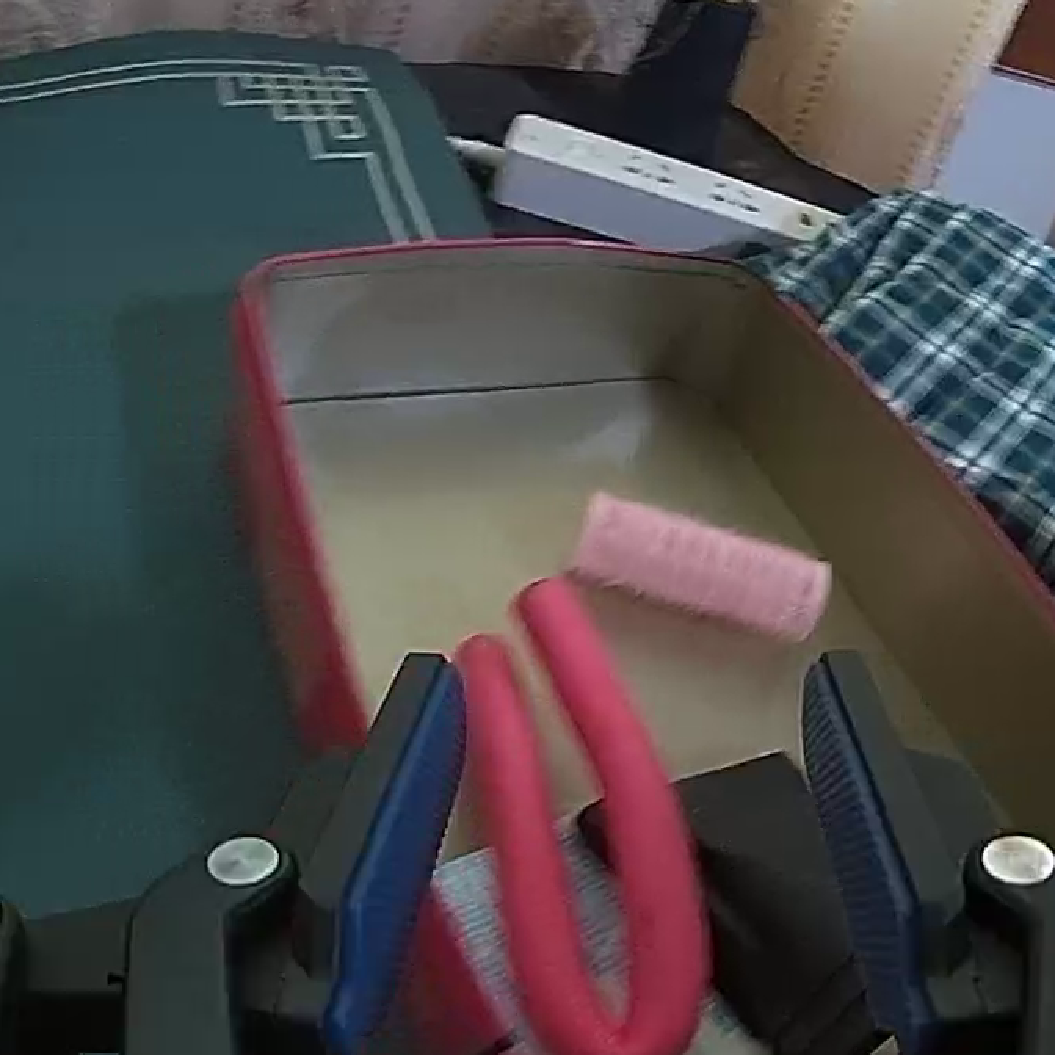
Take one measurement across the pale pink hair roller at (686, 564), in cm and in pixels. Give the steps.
Actual span: about 7.2 cm
Edge pixels: (580, 533), (825, 606)
Span in the image = sqrt((825 - 580)^2 + (606 - 533)^2) = 256 px
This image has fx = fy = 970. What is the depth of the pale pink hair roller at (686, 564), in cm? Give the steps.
Depth = focal length * actual span / span in the image = 970 * 7.2 / 256 = 27.3 cm
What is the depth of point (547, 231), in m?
0.420
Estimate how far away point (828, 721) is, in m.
0.101
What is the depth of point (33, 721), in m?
0.189
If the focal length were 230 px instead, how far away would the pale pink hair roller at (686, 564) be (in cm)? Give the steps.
Depth = focal length * actual span / span in the image = 230 * 7.2 / 256 = 6.5 cm
